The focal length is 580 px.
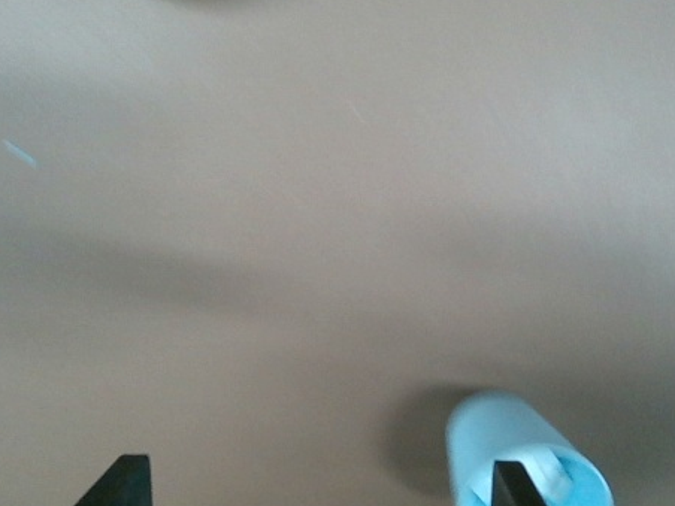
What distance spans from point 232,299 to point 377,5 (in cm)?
17.9

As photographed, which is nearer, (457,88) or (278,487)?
(457,88)

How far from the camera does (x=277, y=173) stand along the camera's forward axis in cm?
32.3

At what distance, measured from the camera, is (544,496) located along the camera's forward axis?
30.8cm

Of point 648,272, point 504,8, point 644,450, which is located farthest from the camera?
point 644,450

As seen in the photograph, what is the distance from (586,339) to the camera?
1.121ft

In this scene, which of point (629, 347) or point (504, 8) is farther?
point (629, 347)

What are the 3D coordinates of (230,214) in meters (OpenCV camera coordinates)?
(-0.060, -0.022, 0.328)

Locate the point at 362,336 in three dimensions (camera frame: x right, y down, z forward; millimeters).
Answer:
(15, 50, 343)

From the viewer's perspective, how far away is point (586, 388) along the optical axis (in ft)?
1.143

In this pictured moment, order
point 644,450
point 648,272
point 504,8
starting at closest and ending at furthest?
point 504,8 < point 648,272 < point 644,450

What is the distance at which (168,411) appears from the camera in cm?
35.4

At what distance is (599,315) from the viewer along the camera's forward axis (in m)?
0.338

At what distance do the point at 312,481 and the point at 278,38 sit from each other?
10.41 inches

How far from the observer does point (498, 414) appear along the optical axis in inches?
12.70

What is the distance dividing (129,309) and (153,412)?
6.7cm

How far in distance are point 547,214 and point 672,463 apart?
188 millimetres

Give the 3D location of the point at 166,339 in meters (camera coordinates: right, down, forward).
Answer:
(-0.101, 0.051, 0.344)

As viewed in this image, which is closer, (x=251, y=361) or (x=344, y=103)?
(x=344, y=103)

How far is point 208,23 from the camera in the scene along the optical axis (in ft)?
1.003

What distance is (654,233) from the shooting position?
12.89 inches

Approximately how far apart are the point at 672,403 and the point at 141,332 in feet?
1.081

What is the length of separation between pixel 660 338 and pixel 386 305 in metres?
0.169
